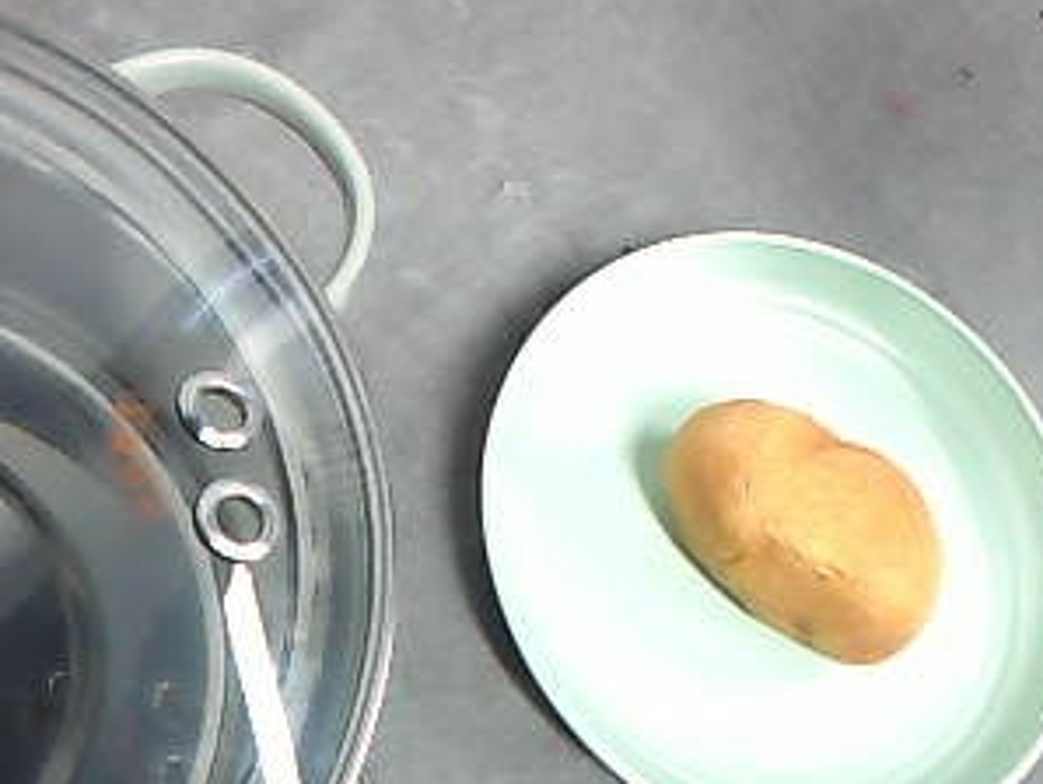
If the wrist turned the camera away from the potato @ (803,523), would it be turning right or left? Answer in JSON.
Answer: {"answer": "left"}
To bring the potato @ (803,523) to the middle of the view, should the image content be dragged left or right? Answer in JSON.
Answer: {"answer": "left"}
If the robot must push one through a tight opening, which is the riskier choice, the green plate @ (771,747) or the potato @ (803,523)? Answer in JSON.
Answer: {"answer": "the green plate"}
